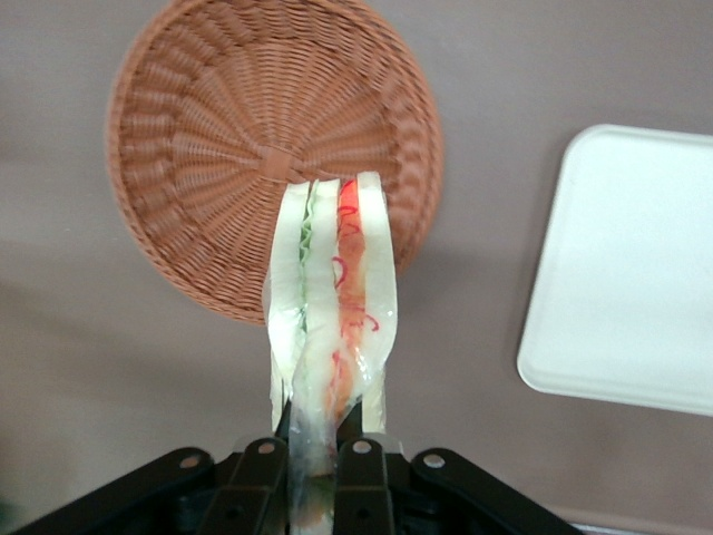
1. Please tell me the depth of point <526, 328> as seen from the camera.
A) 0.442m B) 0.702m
A)
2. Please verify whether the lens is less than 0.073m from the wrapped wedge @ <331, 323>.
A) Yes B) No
B)
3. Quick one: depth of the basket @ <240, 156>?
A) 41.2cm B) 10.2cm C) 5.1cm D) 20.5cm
A)
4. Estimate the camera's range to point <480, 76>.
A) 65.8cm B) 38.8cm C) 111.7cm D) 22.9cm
B)
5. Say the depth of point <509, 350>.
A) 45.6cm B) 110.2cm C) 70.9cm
A)
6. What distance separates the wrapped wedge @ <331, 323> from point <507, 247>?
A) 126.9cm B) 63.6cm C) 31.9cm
C)
